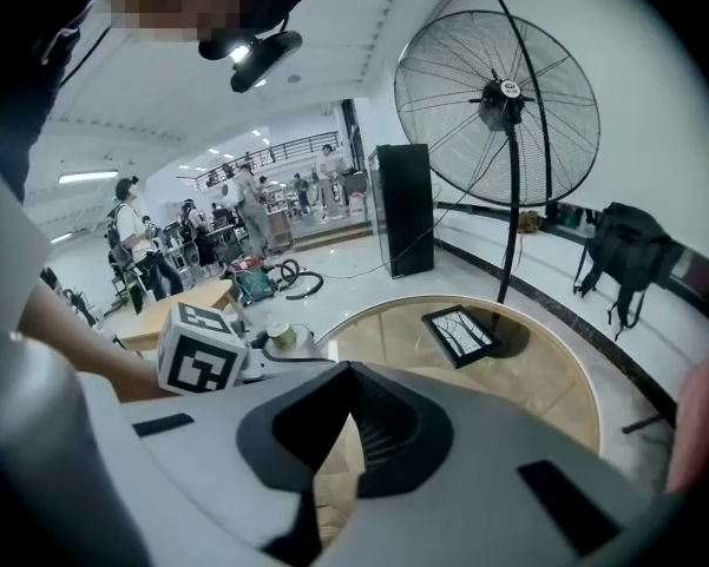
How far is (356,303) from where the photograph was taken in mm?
1422

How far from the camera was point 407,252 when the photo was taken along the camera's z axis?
1524mm

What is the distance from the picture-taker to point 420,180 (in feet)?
4.063

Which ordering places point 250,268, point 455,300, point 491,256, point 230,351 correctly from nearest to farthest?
point 230,351, point 455,300, point 491,256, point 250,268

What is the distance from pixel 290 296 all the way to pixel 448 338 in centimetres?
154.3

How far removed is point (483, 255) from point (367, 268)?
1160mm

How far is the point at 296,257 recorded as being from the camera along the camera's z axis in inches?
111.88

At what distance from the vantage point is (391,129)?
2.271 metres

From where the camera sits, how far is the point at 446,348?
13.22 inches

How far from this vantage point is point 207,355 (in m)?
0.130

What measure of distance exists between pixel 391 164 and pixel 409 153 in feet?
0.569

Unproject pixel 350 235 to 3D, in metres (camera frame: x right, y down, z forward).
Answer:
(-0.063, -0.886, 3.201)

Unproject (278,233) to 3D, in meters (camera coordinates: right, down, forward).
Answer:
(-1.481, -0.970, 3.277)

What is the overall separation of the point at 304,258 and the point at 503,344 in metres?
2.670

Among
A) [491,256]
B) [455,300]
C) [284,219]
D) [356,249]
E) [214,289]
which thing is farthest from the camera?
[284,219]

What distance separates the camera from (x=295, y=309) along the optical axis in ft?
4.949

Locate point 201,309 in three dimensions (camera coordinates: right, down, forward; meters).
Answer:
(-0.176, 0.031, 0.168)

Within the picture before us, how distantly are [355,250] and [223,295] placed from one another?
1945mm

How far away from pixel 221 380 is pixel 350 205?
371.6 cm

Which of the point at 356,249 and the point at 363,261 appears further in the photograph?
the point at 356,249

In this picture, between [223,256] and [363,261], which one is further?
[223,256]

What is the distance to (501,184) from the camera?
510 millimetres

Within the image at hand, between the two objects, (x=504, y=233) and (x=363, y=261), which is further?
(x=363, y=261)
